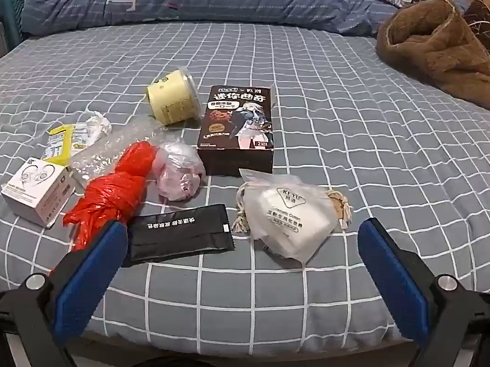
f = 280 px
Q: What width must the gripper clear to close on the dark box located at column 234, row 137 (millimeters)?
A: Around 89 millimeters across.
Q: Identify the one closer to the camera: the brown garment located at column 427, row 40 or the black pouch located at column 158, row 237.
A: The black pouch, I think.
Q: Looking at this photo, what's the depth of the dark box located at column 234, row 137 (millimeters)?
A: Estimated at 340 millimeters.
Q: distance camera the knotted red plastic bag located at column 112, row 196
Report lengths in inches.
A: About 10.1 inches from the camera.
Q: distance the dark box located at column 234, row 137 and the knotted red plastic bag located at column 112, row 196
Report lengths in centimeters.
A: Around 15.7 centimeters.
